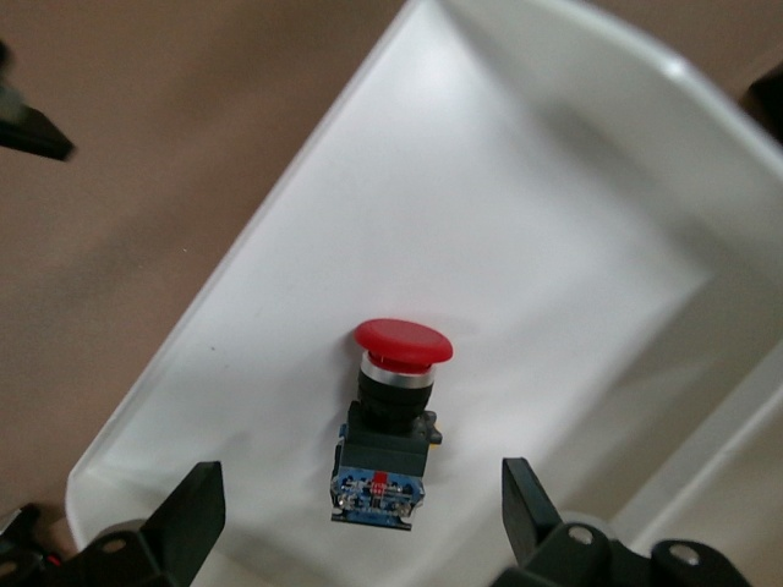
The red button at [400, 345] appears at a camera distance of 182mm.
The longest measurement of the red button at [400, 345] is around 39mm.
